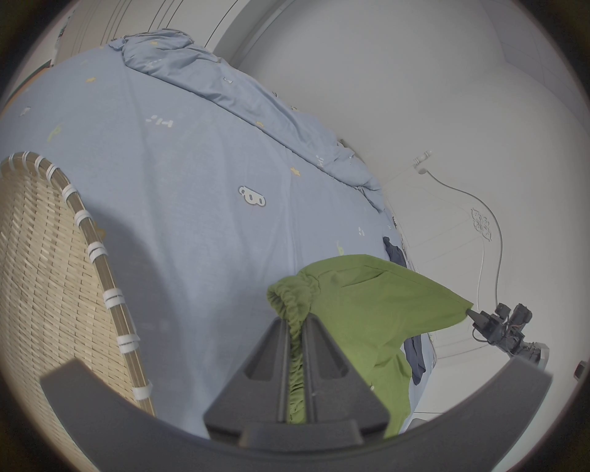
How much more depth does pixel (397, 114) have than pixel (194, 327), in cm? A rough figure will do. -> 101 cm.
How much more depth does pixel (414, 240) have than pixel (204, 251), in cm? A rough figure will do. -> 77 cm.
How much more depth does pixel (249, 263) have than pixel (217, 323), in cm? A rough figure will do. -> 6 cm.
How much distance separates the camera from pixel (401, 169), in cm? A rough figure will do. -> 114 cm.
